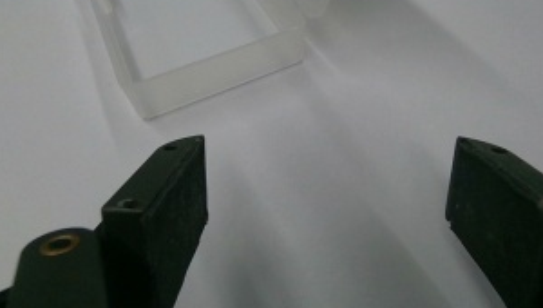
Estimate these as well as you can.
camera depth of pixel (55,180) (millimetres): 138
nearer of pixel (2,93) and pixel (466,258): pixel (466,258)
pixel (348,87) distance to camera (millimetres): 150
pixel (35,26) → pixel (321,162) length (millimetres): 148
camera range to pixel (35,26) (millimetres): 182
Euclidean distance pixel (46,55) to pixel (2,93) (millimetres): 23
